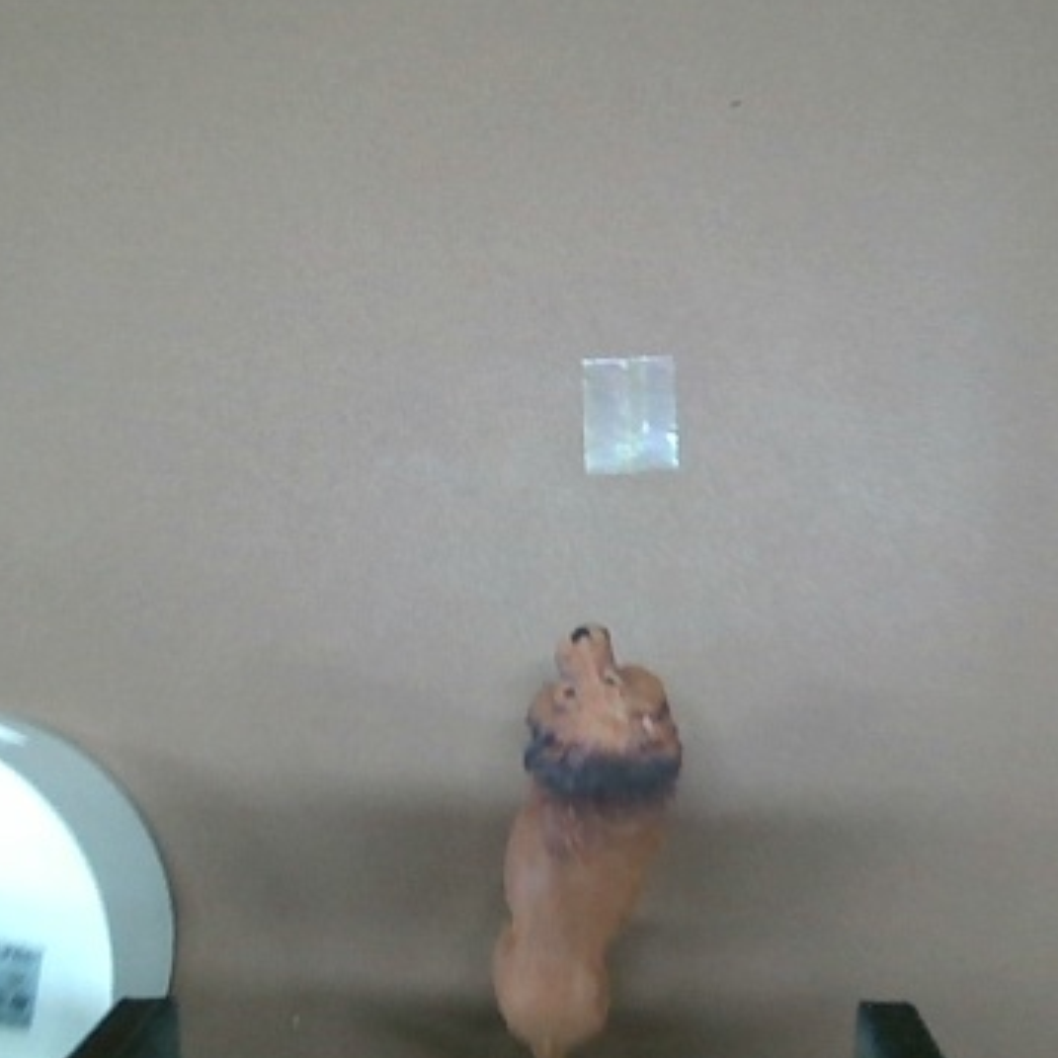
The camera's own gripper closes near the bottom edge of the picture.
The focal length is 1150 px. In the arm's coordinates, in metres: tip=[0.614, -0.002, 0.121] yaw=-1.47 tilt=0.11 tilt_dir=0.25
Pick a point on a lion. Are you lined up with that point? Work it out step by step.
Lion: at (606, 751)
Where the gripper would land: (551, 896)
Error right in the picture ≈ 0.012 m
Error up in the picture ≈ 0.033 m
Picture right, in the arm's axes = (cos(yaw), sin(yaw)) = (cos(-1.47), sin(-1.47)) = (0.101, -0.995)
Picture up, in the arm's axes = (-sin(yaw), cos(yaw)) = (0.995, 0.101)
Move = error right × picture right + error up × picture up = 0.012 × (0.101, -0.995) + 0.033 × (0.995, 0.101) = (0.034, -0.009) m
New position = tip + move = (0.614, -0.002) + (0.034, -0.009) = (0.648, -0.011) m
Length of the move = √(0.034² + (-0.009)²) = 0.035 m
Lined up (within 0.02 m)? 0.035 ≥ 0.02, so no
